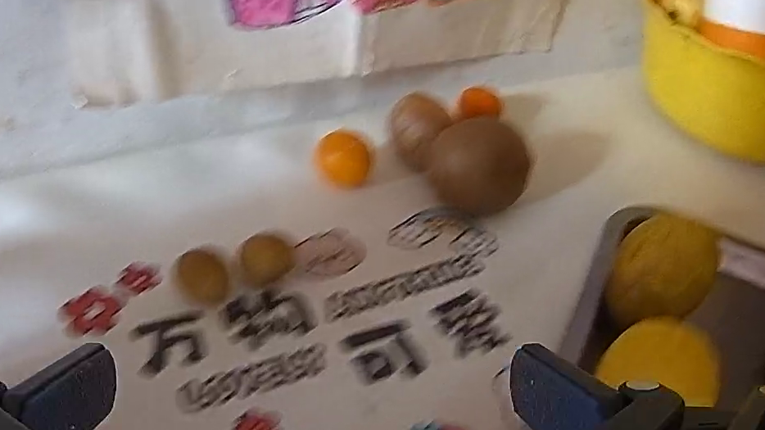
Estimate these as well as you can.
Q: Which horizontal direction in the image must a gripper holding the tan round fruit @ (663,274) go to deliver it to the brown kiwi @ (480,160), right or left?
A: Left
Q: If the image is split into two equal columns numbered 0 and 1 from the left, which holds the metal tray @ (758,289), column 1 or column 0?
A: Column 1
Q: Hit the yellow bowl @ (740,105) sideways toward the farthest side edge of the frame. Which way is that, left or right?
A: Left
